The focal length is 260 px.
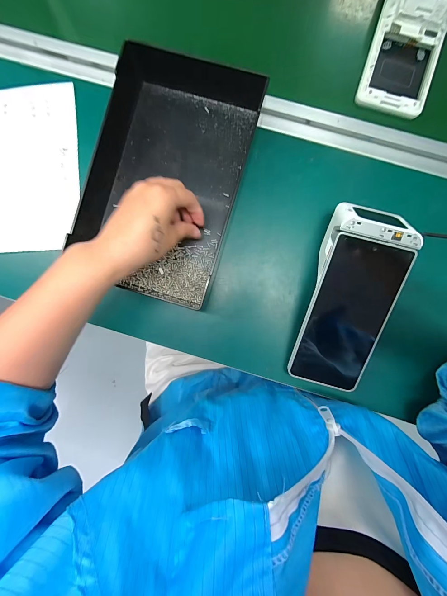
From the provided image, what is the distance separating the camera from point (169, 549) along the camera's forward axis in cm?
15.0

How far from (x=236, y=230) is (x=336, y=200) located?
0.411 feet

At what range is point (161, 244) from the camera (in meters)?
0.241

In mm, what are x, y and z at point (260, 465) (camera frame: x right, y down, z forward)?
(29, 130, 201)

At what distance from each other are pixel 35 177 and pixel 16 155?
33mm

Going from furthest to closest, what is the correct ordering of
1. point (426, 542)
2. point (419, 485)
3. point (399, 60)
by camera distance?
point (399, 60)
point (419, 485)
point (426, 542)

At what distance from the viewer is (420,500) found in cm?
15.1

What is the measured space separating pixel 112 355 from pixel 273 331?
945 mm

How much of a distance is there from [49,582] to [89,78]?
1.574 ft

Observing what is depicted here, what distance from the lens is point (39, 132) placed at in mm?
332

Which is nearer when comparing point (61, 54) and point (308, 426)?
point (308, 426)

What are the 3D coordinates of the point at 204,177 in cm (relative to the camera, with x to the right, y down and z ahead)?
(-2.3, -14.8, 31.7)

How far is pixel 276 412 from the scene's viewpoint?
24.9 centimetres

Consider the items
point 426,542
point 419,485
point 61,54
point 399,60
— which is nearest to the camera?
point 426,542

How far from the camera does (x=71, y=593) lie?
130 mm

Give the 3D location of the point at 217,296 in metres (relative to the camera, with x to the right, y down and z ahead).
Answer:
(-0.008, -0.001, 0.320)

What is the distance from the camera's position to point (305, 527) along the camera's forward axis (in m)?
0.156

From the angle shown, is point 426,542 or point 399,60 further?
point 399,60

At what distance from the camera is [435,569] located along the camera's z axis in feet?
0.461

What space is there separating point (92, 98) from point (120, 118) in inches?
2.98

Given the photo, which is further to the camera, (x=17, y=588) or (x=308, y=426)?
(x=308, y=426)

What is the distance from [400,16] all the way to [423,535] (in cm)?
49.3

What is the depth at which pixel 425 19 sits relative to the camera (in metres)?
0.294
